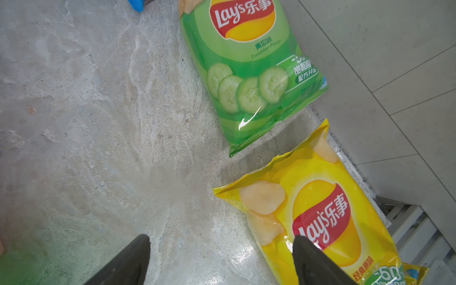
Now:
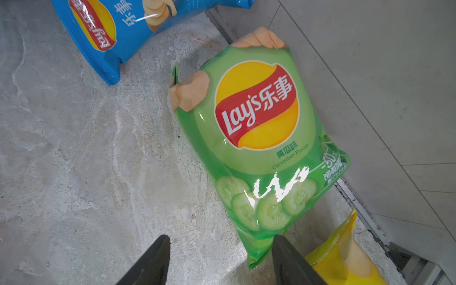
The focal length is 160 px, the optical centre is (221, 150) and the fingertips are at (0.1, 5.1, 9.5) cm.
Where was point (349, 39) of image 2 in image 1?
out of view
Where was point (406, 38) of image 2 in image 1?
out of view
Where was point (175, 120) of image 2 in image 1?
[181, 47]
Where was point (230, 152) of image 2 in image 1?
[218, 41]
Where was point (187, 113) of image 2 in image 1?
[189, 15]
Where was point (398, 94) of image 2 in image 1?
[359, 17]
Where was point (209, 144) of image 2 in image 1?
[203, 35]
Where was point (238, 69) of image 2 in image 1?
out of view
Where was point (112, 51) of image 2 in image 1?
out of view
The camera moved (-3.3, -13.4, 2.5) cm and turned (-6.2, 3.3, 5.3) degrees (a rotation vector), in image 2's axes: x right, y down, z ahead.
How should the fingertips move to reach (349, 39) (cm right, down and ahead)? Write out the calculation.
Match in image 1: out of view, so can't triangulate
Estimated depth: about 16.0 cm
Right of the camera: about 12.9 cm
Down from the camera: about -10.5 cm
From the fingertips = (right, down, depth) - fingertips = (12.9, -10.5, 16.0) - (0.1, 5.1, 9.5) = (12.8, -15.6, 6.5) cm
Between the fingers? no
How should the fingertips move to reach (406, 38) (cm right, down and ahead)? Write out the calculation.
Match in image 1: out of view, so can't triangulate
Estimated depth: about 13.1 cm
Right of the camera: about 15.2 cm
Down from the camera: about -8.6 cm
From the fingertips = (right, down, depth) - fingertips = (15.2, -8.6, 13.1) - (0.1, 5.1, 9.5) = (15.1, -13.7, 3.6) cm
Between the fingers? no
